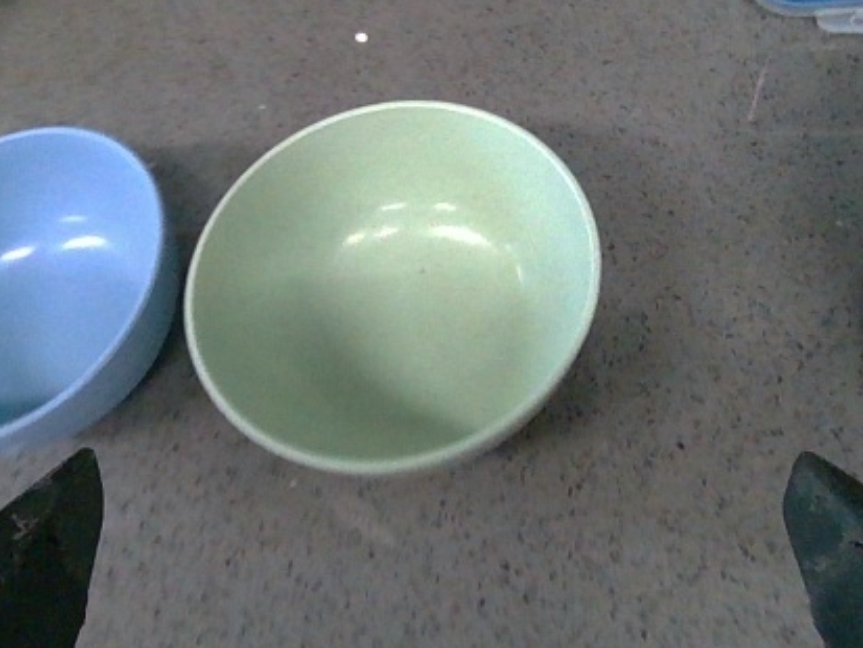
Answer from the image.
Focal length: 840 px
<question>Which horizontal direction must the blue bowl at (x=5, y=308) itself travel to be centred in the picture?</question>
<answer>Right.</answer>
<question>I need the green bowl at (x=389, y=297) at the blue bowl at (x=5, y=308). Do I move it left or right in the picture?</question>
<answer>Left.</answer>
